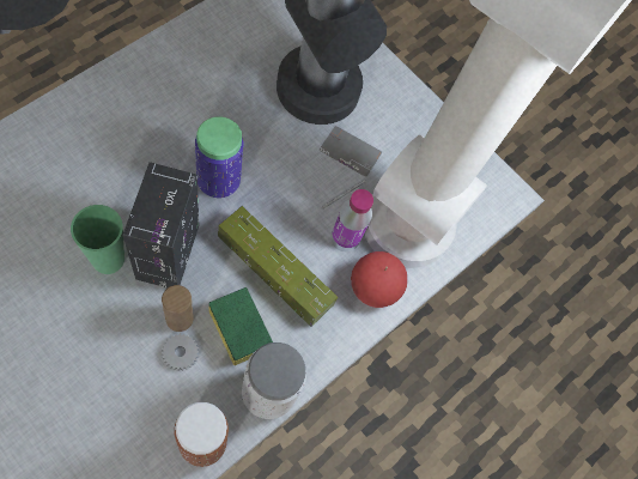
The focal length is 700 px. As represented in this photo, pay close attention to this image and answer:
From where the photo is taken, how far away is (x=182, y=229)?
0.876m

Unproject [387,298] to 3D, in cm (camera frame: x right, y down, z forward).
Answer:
(9.2, 8.1, 95.8)

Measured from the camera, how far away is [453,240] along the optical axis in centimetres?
103.5

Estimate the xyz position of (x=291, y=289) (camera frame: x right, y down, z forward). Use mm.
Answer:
(-38, 68, 959)

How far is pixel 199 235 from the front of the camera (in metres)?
1.015

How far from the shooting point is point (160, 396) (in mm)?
914

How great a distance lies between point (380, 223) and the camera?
102.4cm

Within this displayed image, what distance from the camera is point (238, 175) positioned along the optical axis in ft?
3.320

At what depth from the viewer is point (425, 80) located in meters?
2.189

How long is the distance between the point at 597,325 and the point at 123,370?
56.67 inches

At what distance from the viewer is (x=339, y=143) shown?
3.641 feet

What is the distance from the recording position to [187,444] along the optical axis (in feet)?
2.528

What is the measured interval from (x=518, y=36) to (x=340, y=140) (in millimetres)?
483

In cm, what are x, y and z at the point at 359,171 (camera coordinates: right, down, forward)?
(6.2, -10.4, 109.4)
